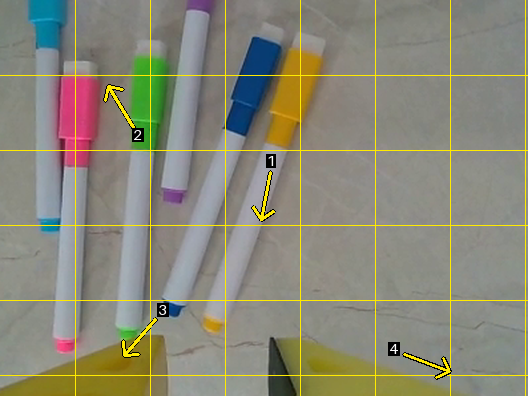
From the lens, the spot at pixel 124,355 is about 0.08 metres away.
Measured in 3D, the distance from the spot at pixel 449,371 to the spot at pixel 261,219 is 0.09 metres.
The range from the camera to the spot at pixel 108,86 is 0.20 metres.
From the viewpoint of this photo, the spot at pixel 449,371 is 0.20 metres away.
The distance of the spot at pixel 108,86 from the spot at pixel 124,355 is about 0.14 metres.
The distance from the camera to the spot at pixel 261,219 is 0.19 metres.
